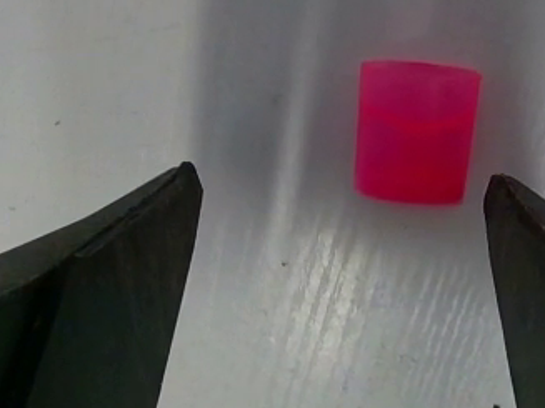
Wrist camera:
Question: Turning the camera which way, right or left, would succeed in moving the pink pen cap at pixel 415,105 toward the centre of the frame?
(A) right (B) left
Answer: A

Question: Suppose two copies of the pink pen cap at pixel 415,105 slid sideways at the same speed in opposite directions. Which way, right or left, is the one that exits the photo last going?
(A) left (B) right
Answer: A

